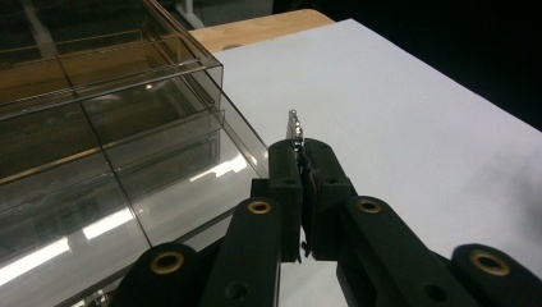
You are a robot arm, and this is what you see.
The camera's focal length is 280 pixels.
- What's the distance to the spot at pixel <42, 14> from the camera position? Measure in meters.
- approx. 0.209 m
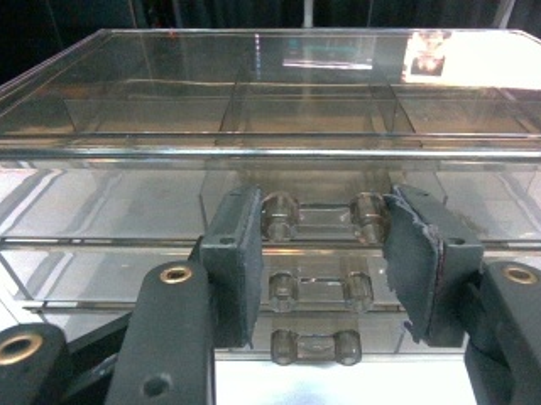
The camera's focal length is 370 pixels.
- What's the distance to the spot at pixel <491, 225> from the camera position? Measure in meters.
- approx. 0.095 m
